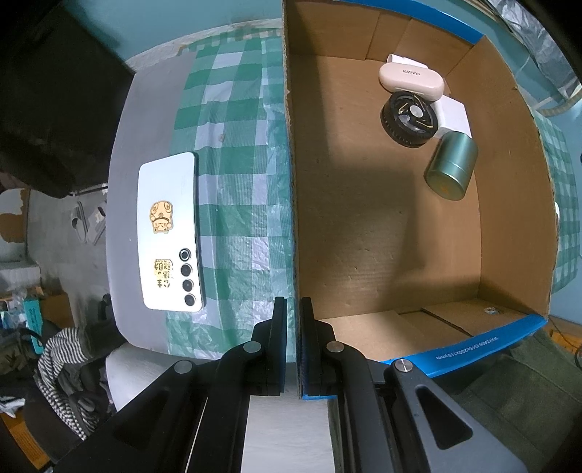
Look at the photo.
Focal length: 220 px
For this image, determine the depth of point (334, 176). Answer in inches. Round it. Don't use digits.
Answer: Eight inches.
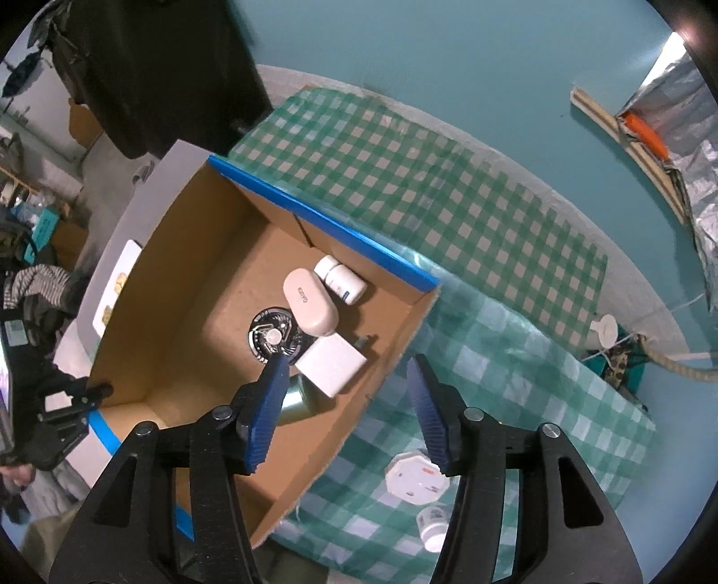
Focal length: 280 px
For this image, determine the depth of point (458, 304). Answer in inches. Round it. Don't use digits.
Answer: Eleven inches.
